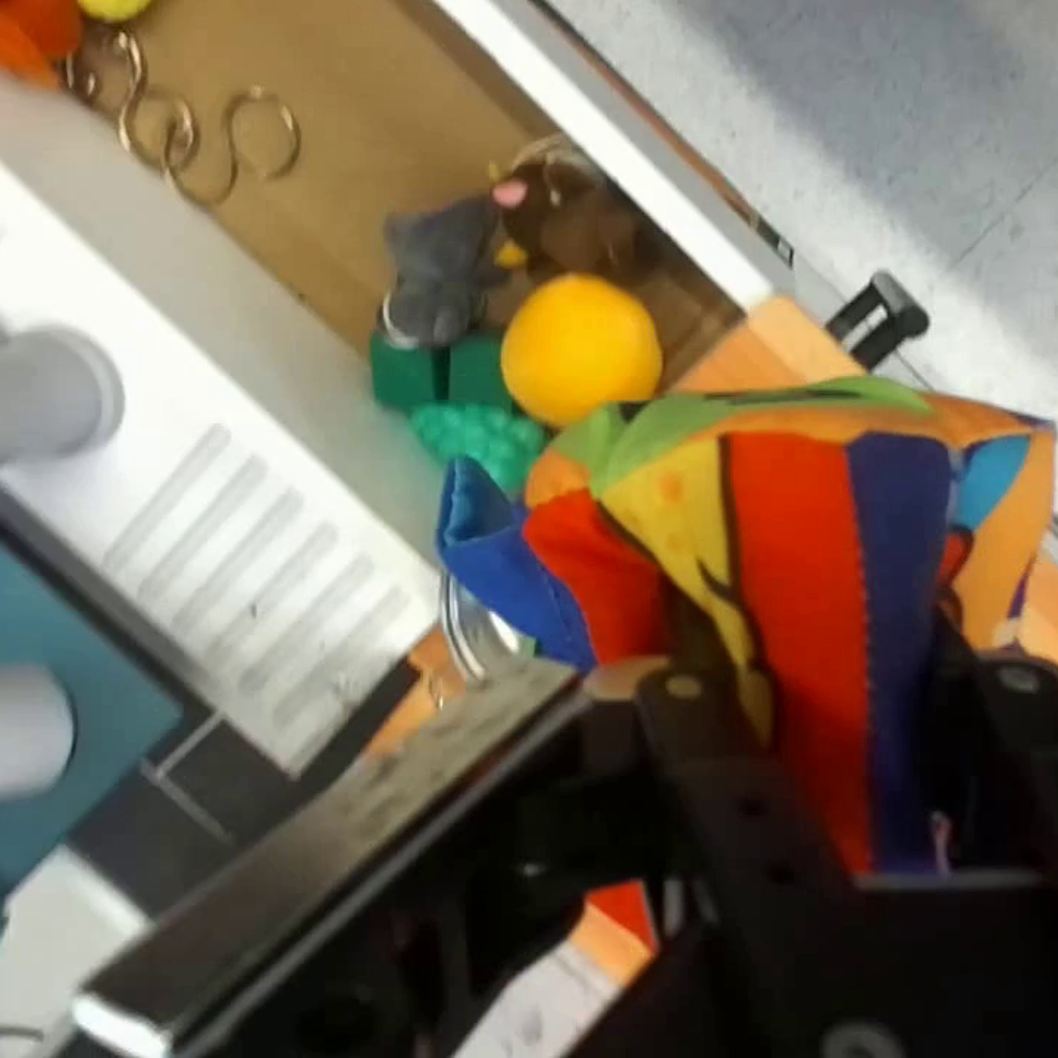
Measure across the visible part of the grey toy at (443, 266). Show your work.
Physical size ≈ 5.5 cm
Endpoints: (443, 207), (443, 346)
Size in the image = 346 - 207 = 139 px
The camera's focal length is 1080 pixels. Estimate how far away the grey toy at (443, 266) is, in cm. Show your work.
Depth = focal length * physical size / size in the image = 1080 * 5.5 / 139 = 42.7 cm
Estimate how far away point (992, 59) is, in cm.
91.6
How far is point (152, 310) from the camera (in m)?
0.42
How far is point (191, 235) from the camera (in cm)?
46.4
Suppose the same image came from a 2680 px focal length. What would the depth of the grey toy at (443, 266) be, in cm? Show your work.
Depth = focal length * physical size / size in the image = 2680 * 5.5 / 139 = 106.0 cm
